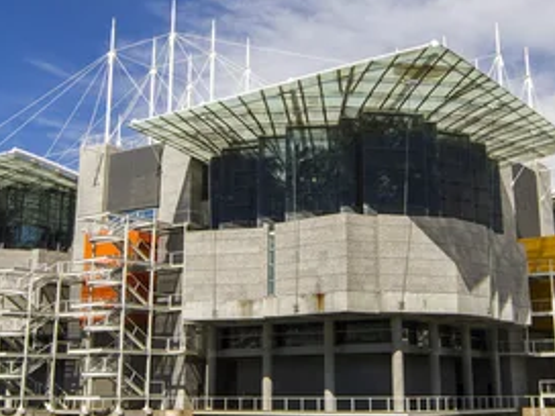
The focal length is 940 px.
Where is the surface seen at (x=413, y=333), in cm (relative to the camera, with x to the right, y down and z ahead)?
(1125, 1033, 7841)

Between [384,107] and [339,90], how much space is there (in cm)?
555

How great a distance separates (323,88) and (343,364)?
23.9 meters

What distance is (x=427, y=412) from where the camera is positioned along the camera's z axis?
6825cm

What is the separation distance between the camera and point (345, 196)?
74207 mm

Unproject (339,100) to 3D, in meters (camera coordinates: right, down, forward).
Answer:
(4.93, -8.46, 73.57)

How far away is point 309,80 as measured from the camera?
69.7m

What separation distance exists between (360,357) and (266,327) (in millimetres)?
8347

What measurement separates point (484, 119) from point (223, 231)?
23943 mm

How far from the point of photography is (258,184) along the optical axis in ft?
261

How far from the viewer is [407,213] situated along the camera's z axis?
74.1 m

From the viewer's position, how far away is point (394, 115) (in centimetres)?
7642

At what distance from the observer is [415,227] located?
7296 cm

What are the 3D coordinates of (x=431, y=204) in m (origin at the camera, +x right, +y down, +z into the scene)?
(12.40, -0.26, 75.29)

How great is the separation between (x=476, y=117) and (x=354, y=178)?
12150 millimetres

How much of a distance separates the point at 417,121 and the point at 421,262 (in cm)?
1220

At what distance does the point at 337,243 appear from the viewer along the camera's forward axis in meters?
71.6

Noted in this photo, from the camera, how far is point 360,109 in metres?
75.1
